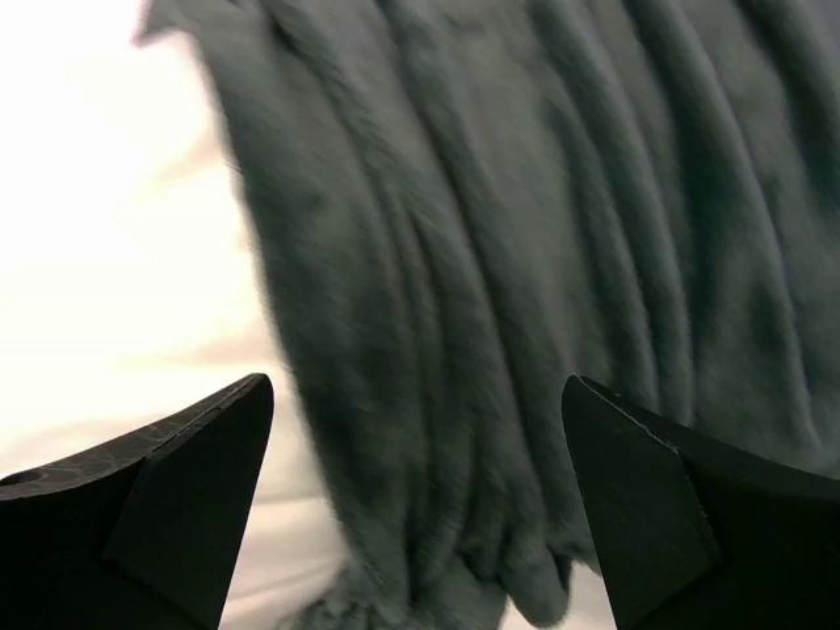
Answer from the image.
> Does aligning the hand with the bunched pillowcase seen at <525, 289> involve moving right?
Yep.
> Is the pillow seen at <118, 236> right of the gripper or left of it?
Left.
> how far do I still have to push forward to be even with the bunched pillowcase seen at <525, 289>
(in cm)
About 4.7cm.
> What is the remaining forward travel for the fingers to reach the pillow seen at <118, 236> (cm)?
About 8.0cm.
